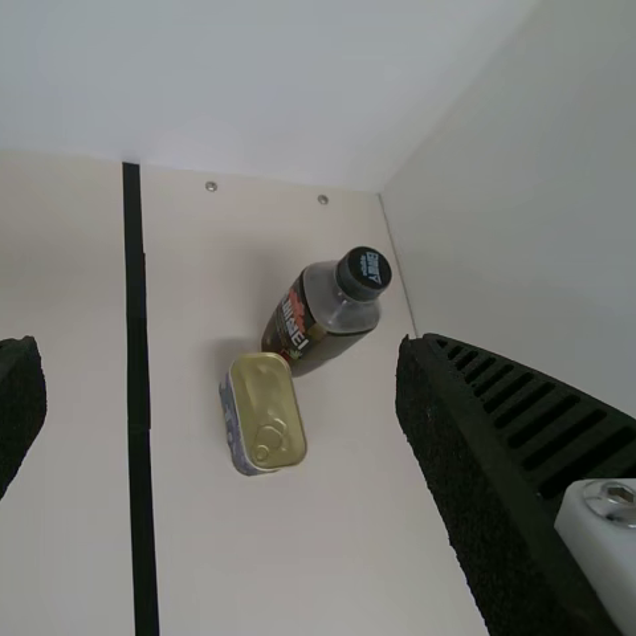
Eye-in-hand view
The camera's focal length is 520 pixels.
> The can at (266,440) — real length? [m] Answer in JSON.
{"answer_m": 0.100}
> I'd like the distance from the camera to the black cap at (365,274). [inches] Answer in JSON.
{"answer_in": 15.1}
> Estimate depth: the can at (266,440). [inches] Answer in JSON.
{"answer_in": 16.9}
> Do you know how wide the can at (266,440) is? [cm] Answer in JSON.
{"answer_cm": 6.3}
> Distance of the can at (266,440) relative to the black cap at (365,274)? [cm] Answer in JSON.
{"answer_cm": 15.7}
